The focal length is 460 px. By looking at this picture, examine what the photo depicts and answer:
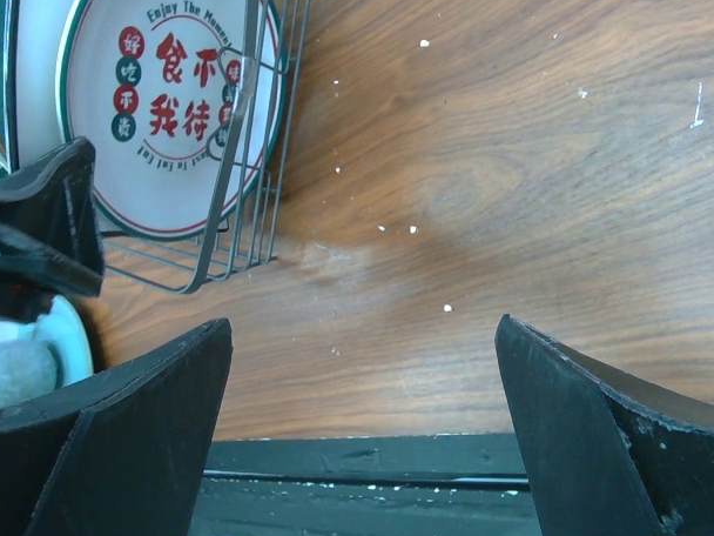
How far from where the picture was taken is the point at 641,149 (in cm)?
26.6

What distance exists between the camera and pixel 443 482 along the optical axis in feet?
1.107

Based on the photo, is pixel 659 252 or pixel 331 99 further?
pixel 331 99

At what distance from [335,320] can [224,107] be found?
0.647 ft

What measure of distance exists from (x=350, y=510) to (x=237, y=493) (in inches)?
5.43

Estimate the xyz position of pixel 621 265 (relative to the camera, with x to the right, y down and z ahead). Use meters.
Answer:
(0.159, -0.002, 0.273)

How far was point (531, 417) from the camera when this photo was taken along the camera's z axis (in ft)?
0.385

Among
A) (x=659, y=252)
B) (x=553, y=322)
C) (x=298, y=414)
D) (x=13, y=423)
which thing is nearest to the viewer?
(x=13, y=423)

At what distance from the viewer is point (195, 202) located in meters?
0.375

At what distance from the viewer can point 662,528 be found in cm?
6.8

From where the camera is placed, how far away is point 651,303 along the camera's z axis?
0.868 feet

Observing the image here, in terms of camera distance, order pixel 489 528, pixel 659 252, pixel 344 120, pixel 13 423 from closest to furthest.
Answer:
pixel 13 423
pixel 659 252
pixel 489 528
pixel 344 120

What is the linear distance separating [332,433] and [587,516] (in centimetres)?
32.7

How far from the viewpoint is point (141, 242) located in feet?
1.780

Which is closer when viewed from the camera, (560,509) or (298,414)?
(560,509)

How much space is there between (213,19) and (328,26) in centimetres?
9.4

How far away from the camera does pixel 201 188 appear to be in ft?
1.239

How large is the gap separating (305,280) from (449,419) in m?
0.166

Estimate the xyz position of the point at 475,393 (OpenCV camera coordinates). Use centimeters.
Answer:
(8.4, 8.8, 32.4)

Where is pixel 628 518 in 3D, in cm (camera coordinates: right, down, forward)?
(4.5, 4.1, 7.4)

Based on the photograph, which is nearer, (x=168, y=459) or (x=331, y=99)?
(x=168, y=459)

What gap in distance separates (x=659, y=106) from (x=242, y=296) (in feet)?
1.192

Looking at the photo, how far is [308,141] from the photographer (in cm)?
40.3
